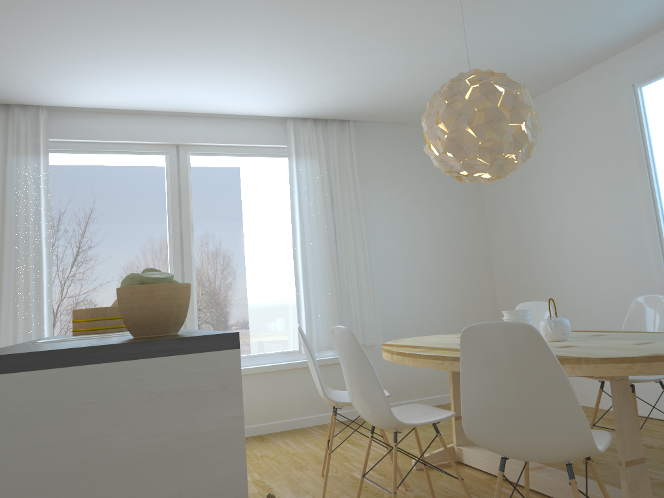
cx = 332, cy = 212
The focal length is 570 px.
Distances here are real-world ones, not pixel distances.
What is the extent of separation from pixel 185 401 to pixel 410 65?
3447 mm

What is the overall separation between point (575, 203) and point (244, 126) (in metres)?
2.92

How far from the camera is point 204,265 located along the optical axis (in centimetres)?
487

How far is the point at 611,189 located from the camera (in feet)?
14.7

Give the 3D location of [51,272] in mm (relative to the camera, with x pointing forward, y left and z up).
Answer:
(4330, 2116, -447)

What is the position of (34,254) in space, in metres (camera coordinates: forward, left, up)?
(4.30, 2.23, -0.31)

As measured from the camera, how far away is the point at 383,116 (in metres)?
5.40

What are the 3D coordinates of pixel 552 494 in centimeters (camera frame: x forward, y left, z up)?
(272, -104, -134)

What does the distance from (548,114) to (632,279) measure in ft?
5.28

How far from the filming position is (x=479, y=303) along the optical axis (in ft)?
18.7

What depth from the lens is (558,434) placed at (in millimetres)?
1775

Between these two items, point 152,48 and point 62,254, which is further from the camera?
point 62,254

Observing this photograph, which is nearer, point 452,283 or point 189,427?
point 189,427

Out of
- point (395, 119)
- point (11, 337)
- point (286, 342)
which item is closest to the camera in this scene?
point (11, 337)

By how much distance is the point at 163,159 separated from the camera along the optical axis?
16.1 feet

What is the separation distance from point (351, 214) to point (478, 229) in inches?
56.2

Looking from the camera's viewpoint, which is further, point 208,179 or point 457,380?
point 208,179

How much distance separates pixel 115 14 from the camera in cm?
322

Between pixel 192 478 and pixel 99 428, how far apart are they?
0.24 meters

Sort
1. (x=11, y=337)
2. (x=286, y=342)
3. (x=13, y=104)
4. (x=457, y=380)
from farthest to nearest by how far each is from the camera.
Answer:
1. (x=286, y=342)
2. (x=13, y=104)
3. (x=11, y=337)
4. (x=457, y=380)

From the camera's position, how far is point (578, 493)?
179 cm

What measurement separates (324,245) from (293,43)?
6.42 ft

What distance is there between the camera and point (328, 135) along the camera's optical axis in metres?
5.37
